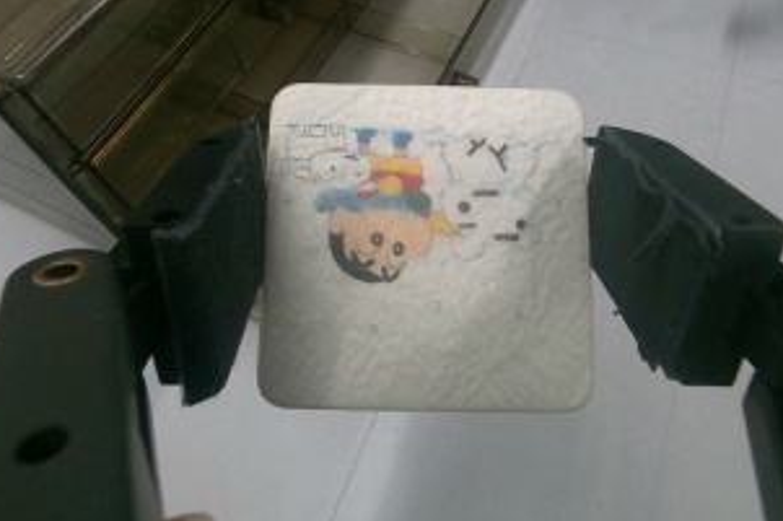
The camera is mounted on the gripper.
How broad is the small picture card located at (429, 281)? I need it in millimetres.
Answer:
Just about 51 mm.
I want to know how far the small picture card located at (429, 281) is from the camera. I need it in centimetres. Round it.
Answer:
Looks like 9 cm.
